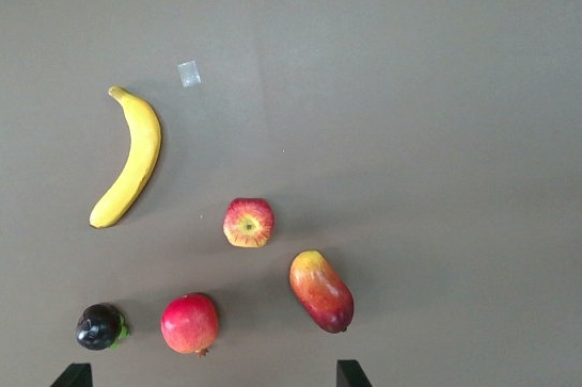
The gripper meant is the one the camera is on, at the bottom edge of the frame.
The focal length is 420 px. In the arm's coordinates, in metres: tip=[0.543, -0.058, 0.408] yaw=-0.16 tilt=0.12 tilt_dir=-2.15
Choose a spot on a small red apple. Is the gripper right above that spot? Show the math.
Small red apple: at (248, 221)
Going straight down, the gripper lands at: (249, 208)
Gap right in the picture ≈ -0.002 m
Gap up in the picture ≈ -0.015 m
Picture right, in the arm's axes = (cos(yaw), sin(yaw)) = (cos(-0.16), sin(-0.16)) = (0.987, -0.159)
Picture up, in the arm's axes = (-sin(yaw), cos(yaw)) = (0.159, 0.987)
Move = gap right * picture right + gap up * picture up = -0.002 * (0.987, -0.159) + (-0.015) * (0.159, 0.987) = (-0.004, -0.014) m
Goal = tip + move = (0.543, -0.058) + (-0.004, -0.014) = (0.539, -0.072) m
Distance to move = sqrt((-0.004)^2 + (-0.014)^2) = 0.015 m
Lined up (within 0.02 m)? 0.015 < 0.02, so yes
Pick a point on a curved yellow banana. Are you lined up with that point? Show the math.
Curved yellow banana: at (113, 205)
Going straight down, the gripper lands at: (249, 208)
Gap right in the picture ≈ -0.179 m
Gap up in the picture ≈ 0.003 m
Picture right, in the arm's axes = (cos(yaw), sin(yaw)) = (cos(-0.16), sin(-0.16)) = (0.987, -0.159)
Picture up, in the arm's axes = (-sin(yaw), cos(yaw)) = (0.159, 0.987)
Move = gap right * picture right + gap up * picture up = -0.179 * (0.987, -0.159) + 0.003 * (0.159, 0.987) = (-0.176, 0.031) m
Goal = tip + move = (0.543, -0.058) + (-0.176, 0.031) = (0.367, -0.027) m
Distance to move = sqrt((-0.176)^2 + 0.031^2) = 0.179 m
Lined up (within 0.02 m)? 0.179 >= 0.02, so no
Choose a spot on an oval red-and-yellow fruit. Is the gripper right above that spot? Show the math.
Oval red-and-yellow fruit: at (319, 289)
Going straight down, the gripper lands at: (249, 208)
Gap right in the picture ≈ 0.090 m
Gap up in the picture ≈ -0.110 m
Picture right, in the arm's axes = (cos(yaw), sin(yaw)) = (cos(-0.16), sin(-0.16)) = (0.987, -0.159)
Picture up, in the arm's axes = (-sin(yaw), cos(yaw)) = (0.159, 0.987)
Move = gap right * picture right + gap up * picture up = 0.090 * (0.987, -0.159) + (-0.110) * (0.159, 0.987) = (0.071, -0.123) m
Goal = tip + move = (0.543, -0.058) + (0.071, -0.123) = (0.614, -0.181) m
Distance to move = sqrt(0.071^2 + (-0.123)^2) = 0.142 m
Lined up (within 0.02 m)? 0.142 >= 0.02, so no
